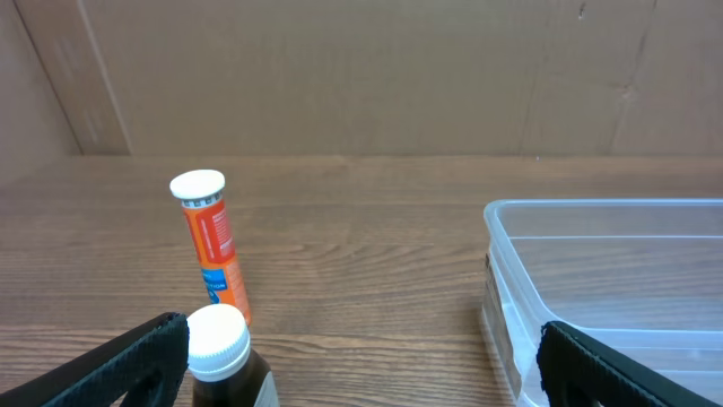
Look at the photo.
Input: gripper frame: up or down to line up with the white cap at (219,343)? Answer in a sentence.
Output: Shift down.
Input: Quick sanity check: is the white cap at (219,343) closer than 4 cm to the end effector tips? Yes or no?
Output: no
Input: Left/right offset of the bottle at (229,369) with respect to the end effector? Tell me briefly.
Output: 5.9 cm to the left, approximately.
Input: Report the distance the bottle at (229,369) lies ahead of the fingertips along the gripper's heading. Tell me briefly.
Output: The bottle at (229,369): 4.4 cm.
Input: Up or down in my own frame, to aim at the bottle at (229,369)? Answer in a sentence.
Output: Go down.
